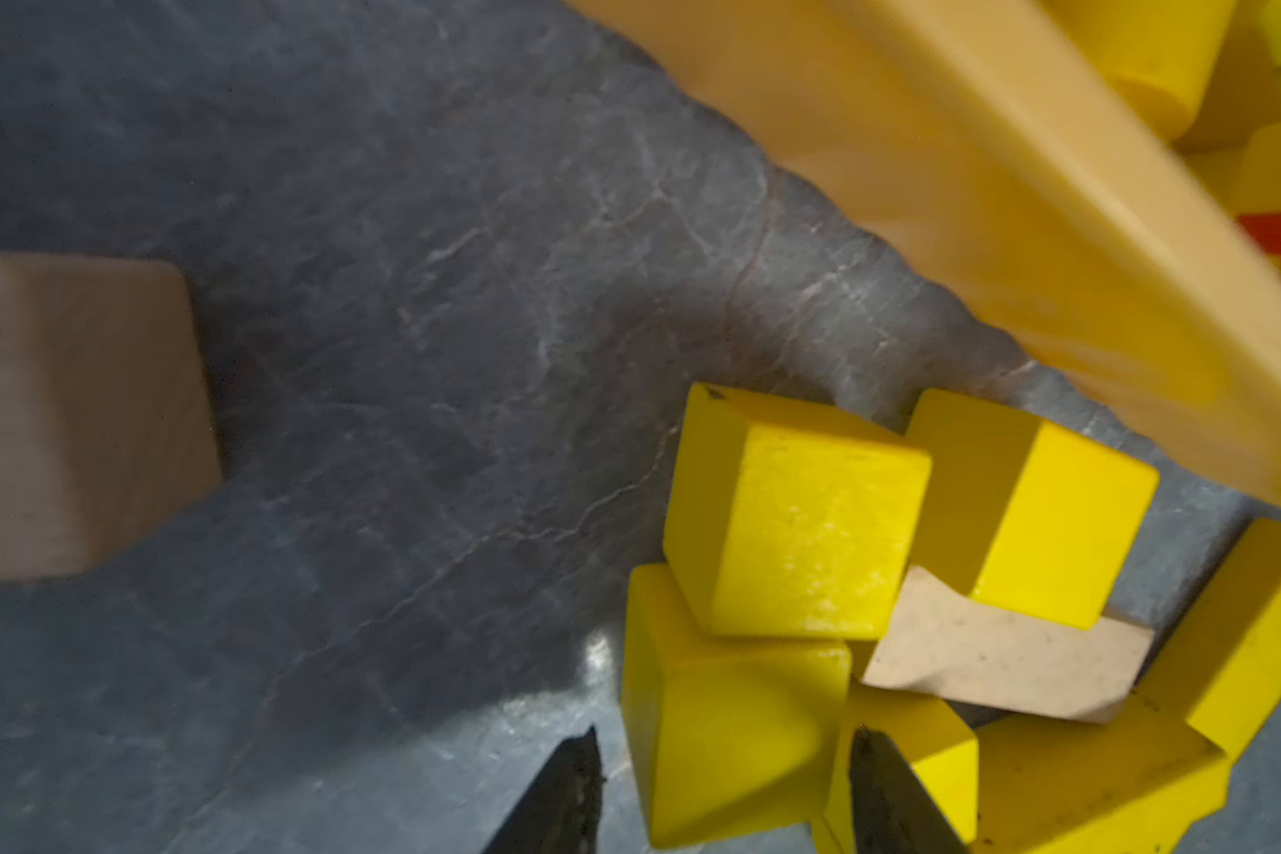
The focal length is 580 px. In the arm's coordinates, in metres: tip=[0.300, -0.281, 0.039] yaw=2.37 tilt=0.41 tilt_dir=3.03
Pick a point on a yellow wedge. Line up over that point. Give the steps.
Yellow wedge: at (720, 765)
Going straight down, the gripper lands at: (713, 770)
Error right in the picture ~ -0.001 m
Error up in the picture ~ 0.009 m
Picture right, in the arm's axes = (cos(yaw), sin(yaw)) = (cos(2.37), sin(2.37)) = (-0.717, 0.697)
Picture up, in the arm's axes = (-sin(yaw), cos(yaw)) = (-0.697, -0.717)
Move = error right * picture right + error up * picture up = -0.001 * (-0.717, 0.697) + 0.009 * (-0.697, -0.717) = (-0.006, -0.007) m
Goal = tip + move = (0.300, -0.281) + (-0.006, -0.007) = (0.294, -0.288) m
Distance to move = sqrt((-0.006)**2 + (-0.007)**2) = 0.009 m
Lined up to begin with (within 0.02 m)? 0.009 < 0.02, so yes
